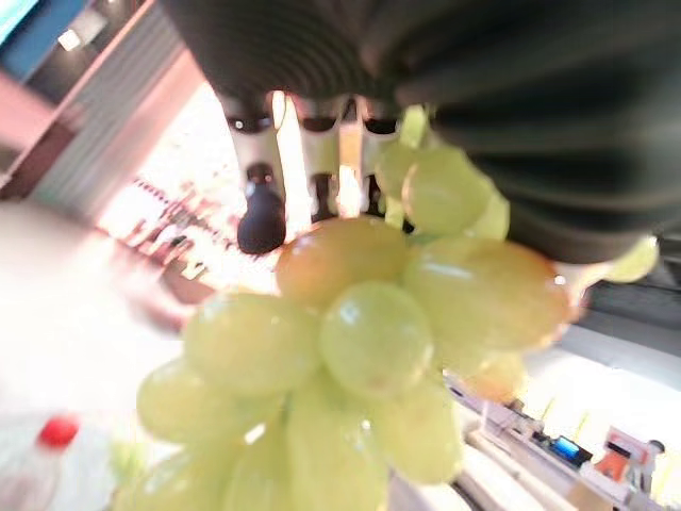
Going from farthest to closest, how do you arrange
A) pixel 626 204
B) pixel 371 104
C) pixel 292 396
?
pixel 371 104 > pixel 292 396 > pixel 626 204

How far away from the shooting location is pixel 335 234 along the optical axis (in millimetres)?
88

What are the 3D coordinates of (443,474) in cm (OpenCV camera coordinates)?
(2.2, 4.7, 7.9)

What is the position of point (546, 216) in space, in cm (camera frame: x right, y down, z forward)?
(3.8, -1.1, 6.3)

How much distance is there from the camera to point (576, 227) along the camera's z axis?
0.204 feet

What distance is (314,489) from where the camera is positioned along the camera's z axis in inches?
2.59

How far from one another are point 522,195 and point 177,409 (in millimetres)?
85

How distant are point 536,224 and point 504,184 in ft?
0.04

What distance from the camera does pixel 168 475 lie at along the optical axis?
0.08 meters

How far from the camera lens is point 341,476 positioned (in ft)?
0.22

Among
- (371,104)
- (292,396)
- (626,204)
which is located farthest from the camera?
(371,104)

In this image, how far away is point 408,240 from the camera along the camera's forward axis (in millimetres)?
92

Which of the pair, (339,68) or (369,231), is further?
(369,231)

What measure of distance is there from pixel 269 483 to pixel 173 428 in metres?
0.03

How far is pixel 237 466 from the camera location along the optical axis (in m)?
0.07

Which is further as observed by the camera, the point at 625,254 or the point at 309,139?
the point at 309,139

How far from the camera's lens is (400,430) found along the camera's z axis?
0.07 meters

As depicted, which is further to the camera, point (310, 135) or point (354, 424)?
point (310, 135)

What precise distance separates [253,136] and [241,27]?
0.129 ft

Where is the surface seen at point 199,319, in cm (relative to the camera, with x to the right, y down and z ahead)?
(-3.5, 1.0, 7.7)

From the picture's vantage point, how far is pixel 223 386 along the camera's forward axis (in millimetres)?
73

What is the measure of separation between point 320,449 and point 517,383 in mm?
63

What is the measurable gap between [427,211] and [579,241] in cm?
3.9
